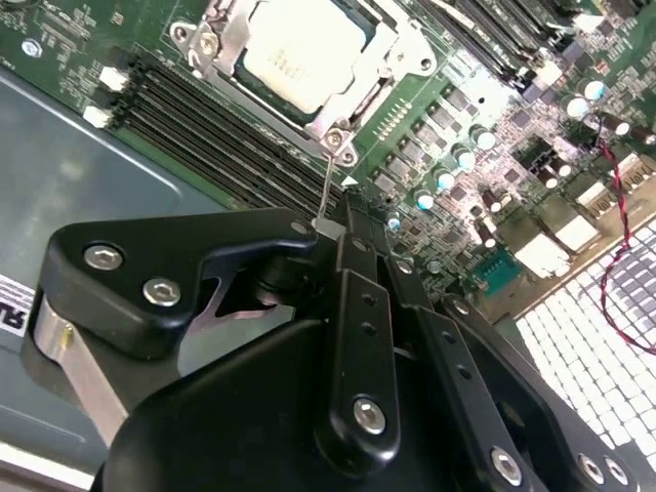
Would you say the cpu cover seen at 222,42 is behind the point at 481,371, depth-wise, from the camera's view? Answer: yes
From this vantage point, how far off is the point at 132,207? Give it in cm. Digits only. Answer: 20.4
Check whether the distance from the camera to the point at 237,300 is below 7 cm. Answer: no
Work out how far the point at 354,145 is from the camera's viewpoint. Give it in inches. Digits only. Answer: 8.0
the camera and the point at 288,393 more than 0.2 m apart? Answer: no
